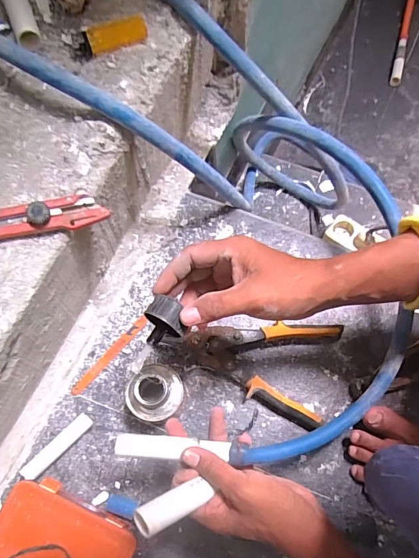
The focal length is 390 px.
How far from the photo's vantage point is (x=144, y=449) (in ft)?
1.118

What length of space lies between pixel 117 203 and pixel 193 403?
0.263m

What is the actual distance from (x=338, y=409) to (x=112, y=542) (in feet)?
1.019

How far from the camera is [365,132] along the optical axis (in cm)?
120.1

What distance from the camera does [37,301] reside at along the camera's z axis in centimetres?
41.6

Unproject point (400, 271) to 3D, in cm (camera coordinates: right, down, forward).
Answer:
(16.9, 0.2, 35.4)

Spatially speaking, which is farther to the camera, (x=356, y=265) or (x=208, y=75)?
(x=208, y=75)

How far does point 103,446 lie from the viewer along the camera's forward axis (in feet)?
1.471

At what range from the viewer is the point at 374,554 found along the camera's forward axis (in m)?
0.388

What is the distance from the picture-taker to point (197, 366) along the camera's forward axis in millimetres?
492

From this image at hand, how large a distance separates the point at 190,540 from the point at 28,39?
590mm

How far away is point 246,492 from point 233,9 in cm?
58.1

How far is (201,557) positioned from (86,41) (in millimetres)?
592

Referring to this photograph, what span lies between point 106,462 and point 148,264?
0.271 meters

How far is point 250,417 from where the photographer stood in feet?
1.530

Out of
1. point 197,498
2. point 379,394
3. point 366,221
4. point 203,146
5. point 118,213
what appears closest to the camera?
point 197,498

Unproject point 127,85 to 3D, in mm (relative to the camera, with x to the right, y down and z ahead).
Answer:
(-89, -193, 488)

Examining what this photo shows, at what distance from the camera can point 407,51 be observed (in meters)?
1.300

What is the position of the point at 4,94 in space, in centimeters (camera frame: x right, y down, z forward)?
(-22.5, -18.6, 49.0)

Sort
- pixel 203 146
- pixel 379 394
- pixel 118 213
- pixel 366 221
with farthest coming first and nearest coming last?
pixel 366 221, pixel 203 146, pixel 118 213, pixel 379 394

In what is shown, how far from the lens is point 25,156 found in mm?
460

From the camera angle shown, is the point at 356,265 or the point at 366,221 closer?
the point at 356,265
